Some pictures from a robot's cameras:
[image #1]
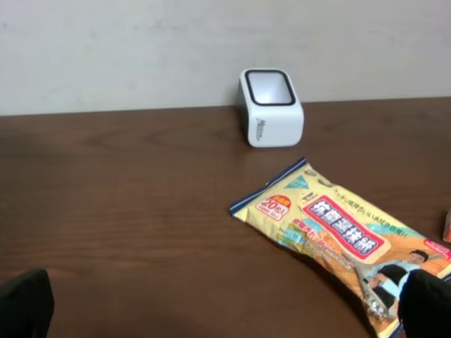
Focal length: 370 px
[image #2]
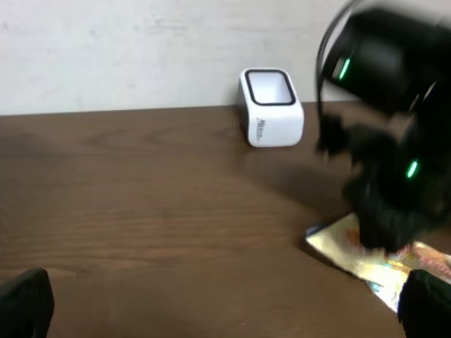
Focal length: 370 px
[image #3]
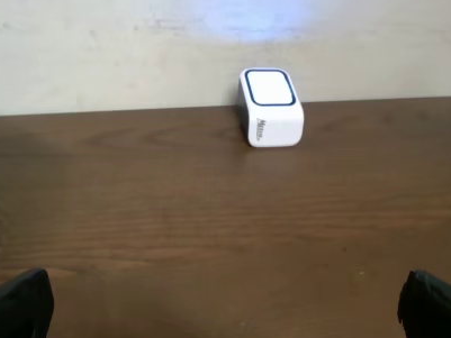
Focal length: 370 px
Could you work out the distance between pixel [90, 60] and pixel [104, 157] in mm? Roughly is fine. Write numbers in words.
One hundred seventy-five millimetres
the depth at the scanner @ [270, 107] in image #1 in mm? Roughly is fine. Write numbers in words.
Five hundred forty-three millimetres
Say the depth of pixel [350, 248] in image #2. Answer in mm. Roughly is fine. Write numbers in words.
Three hundred ninety-two millimetres
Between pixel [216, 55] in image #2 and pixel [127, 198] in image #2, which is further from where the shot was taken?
Pixel [216, 55] in image #2
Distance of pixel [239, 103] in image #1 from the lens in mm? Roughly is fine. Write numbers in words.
Six hundred eighty-three millimetres
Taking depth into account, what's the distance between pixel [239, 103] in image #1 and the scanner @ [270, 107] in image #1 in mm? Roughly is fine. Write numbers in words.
One hundred forty-nine millimetres
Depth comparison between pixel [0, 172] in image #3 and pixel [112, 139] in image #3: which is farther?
Pixel [112, 139] in image #3
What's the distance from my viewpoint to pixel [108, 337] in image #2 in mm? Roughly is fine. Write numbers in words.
Three hundred eleven millimetres
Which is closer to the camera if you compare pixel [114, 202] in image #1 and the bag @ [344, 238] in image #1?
The bag @ [344, 238] in image #1
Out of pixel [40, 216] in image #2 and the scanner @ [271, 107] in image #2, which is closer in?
Pixel [40, 216] in image #2
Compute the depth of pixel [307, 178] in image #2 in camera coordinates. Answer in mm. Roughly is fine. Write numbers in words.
Five hundred nineteen millimetres
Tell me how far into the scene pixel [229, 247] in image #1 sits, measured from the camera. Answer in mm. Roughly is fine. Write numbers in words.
Four hundred three millimetres
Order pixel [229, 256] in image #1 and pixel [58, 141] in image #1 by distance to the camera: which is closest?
Pixel [229, 256] in image #1
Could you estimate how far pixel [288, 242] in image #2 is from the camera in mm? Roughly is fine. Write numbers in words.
Four hundred sixteen millimetres
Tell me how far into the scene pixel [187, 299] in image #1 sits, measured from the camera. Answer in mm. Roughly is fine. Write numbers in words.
Three hundred forty-seven millimetres
